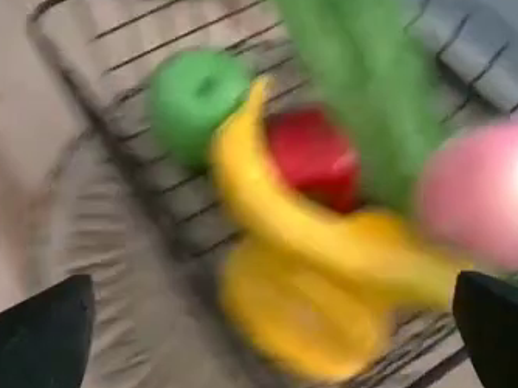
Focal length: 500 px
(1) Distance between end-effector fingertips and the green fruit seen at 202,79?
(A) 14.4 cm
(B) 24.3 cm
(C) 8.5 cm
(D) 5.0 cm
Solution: (B) 24.3 cm
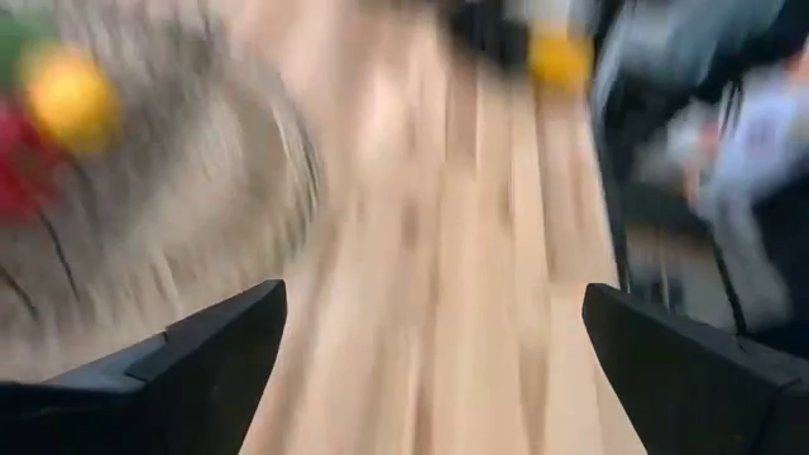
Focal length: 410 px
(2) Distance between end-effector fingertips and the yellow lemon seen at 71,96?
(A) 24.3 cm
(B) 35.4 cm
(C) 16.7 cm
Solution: (B) 35.4 cm
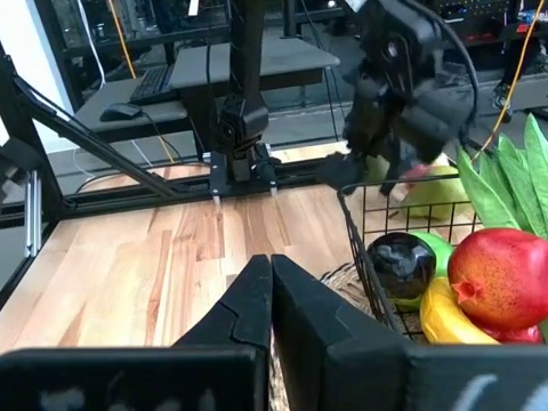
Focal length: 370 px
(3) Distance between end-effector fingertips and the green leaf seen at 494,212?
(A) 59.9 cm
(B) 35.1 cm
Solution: (B) 35.1 cm
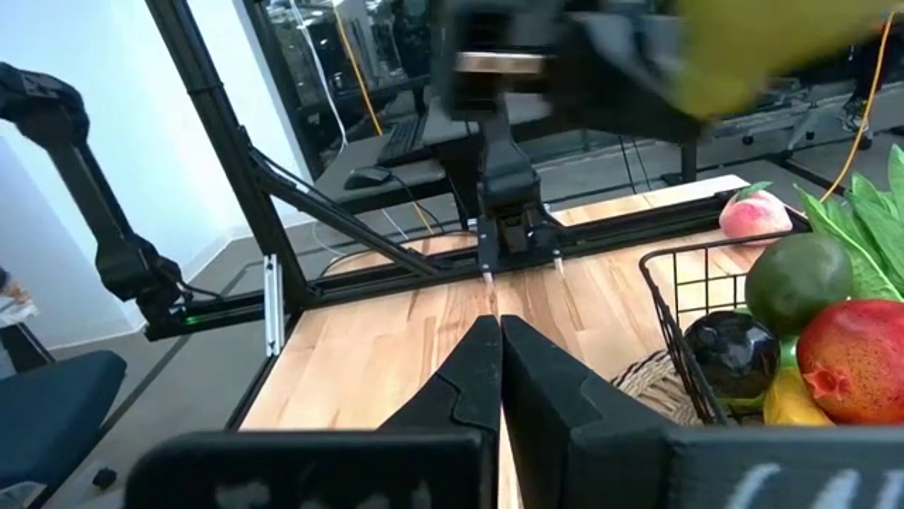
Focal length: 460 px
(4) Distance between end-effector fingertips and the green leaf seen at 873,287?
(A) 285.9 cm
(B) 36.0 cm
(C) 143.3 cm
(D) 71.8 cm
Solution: (B) 36.0 cm
